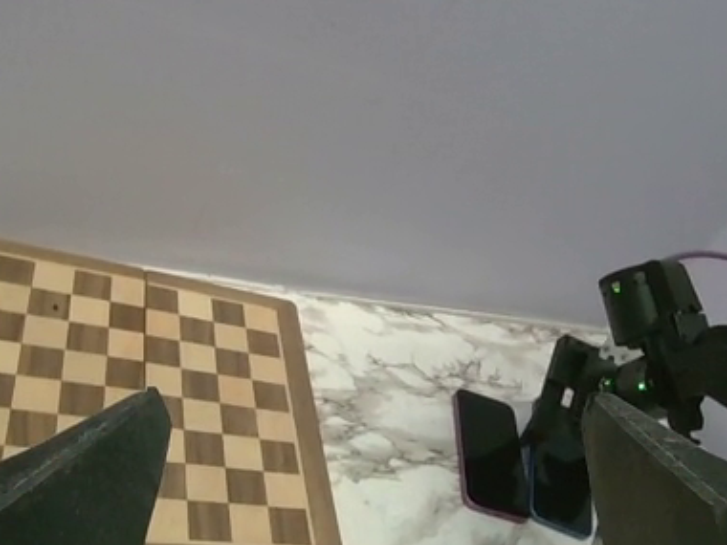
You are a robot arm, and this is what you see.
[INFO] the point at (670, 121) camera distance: 808 millimeters
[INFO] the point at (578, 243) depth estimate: 903 millimeters
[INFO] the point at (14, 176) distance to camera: 622 millimeters
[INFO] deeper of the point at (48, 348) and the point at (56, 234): the point at (56, 234)
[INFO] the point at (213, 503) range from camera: 520 millimeters
